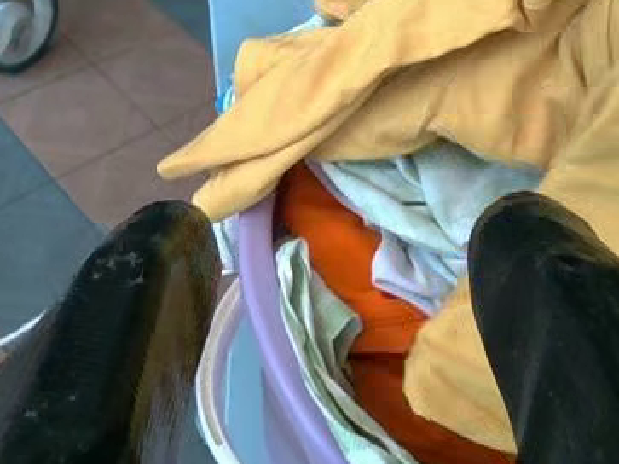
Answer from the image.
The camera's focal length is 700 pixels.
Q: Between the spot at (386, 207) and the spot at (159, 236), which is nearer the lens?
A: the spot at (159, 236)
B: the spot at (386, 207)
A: A: the spot at (159, 236)
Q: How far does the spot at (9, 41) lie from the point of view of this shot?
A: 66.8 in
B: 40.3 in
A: B: 40.3 in
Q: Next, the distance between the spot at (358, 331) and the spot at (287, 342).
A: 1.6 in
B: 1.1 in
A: B: 1.1 in
